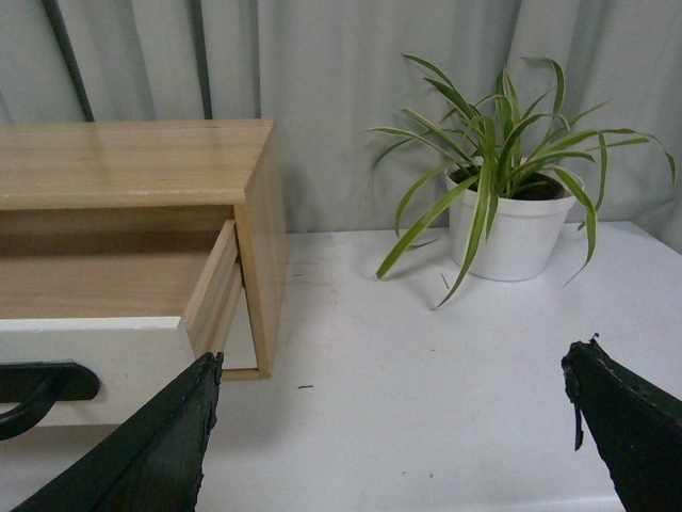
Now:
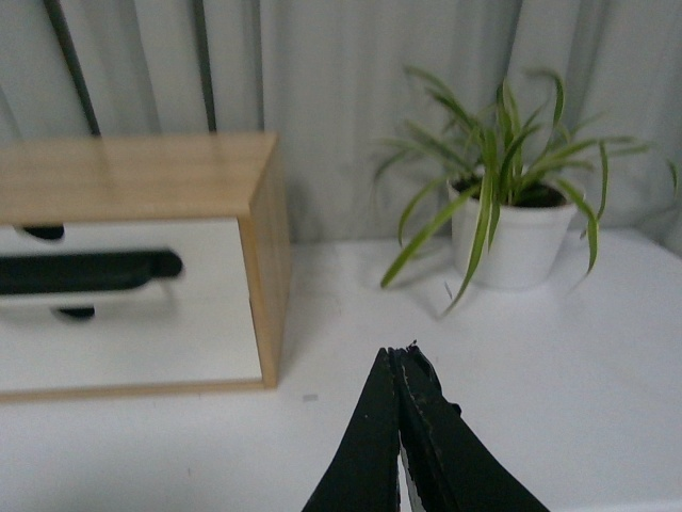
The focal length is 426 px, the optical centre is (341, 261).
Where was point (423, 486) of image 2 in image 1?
on the gripper
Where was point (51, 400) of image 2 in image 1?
hidden
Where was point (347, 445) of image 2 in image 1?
on the gripper
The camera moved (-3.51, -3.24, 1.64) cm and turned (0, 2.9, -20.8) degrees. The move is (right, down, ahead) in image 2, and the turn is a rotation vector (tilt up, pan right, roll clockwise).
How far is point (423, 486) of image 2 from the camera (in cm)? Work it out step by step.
Match in image 1: it moves with the camera, so can't triangulate
Depth by eye ≈ 7.3 cm
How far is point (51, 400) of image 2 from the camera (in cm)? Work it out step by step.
Match in image 1: hidden, so can't triangulate
Depth by eye ≈ 39.2 cm
